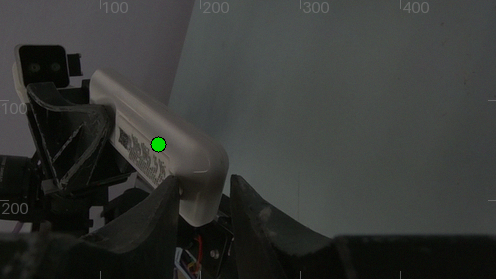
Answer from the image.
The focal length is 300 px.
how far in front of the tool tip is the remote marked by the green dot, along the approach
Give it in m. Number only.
0.020

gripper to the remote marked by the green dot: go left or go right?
left

